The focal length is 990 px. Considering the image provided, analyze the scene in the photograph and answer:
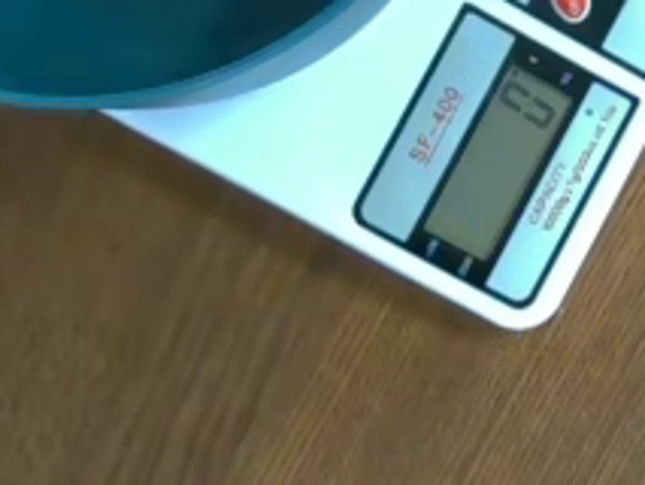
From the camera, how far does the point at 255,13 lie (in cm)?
26.7

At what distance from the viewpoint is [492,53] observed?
0.272 metres

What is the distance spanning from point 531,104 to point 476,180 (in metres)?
0.026

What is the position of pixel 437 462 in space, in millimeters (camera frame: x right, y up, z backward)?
(34, -64, -284)

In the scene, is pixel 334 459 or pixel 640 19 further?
pixel 334 459

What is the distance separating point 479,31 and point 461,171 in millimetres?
39

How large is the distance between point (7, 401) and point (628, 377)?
18.4 centimetres

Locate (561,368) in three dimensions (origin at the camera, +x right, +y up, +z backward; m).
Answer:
(0.069, -0.037, -0.279)

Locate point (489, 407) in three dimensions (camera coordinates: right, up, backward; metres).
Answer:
(0.049, -0.048, -0.282)

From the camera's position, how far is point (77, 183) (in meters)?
0.316

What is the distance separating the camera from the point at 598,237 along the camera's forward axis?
0.919 ft

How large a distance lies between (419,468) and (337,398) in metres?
0.031

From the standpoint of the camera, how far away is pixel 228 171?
28.1 centimetres

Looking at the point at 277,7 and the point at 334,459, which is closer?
the point at 277,7

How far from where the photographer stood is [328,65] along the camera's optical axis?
0.277 metres

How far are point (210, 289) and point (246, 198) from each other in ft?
0.095

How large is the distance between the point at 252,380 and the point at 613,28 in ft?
0.477

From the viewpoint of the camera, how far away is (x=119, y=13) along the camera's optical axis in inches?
10.81

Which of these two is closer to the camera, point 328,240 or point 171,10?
point 171,10

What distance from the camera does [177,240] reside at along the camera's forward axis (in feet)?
1.010

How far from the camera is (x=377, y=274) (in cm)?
29.3
